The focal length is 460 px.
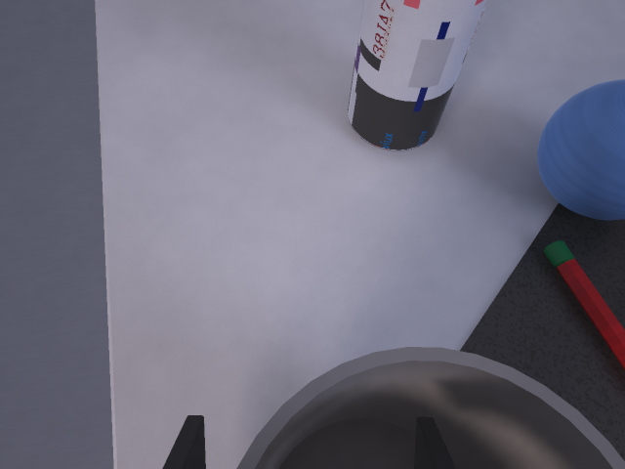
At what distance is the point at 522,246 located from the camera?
0.237 meters

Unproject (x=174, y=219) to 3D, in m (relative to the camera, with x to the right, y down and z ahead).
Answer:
(-0.071, -0.008, 0.238)

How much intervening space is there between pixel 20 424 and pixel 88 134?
65.7cm

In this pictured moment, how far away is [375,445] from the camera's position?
18.6cm

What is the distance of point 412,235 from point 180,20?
0.214 metres

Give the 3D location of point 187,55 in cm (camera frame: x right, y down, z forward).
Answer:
(-7.9, -11.4, 29.4)

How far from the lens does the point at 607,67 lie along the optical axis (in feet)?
0.992

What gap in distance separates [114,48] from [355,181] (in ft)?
0.591

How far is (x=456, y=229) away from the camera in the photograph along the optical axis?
24.1 centimetres

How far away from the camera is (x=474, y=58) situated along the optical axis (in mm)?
302

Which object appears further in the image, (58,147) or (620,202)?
(58,147)

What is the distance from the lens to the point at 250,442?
190 mm

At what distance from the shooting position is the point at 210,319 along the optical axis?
0.700ft

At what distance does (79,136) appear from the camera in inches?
44.13

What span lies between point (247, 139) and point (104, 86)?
0.318 feet

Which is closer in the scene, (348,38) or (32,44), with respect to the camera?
(348,38)

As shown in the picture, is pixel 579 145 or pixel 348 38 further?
pixel 348 38
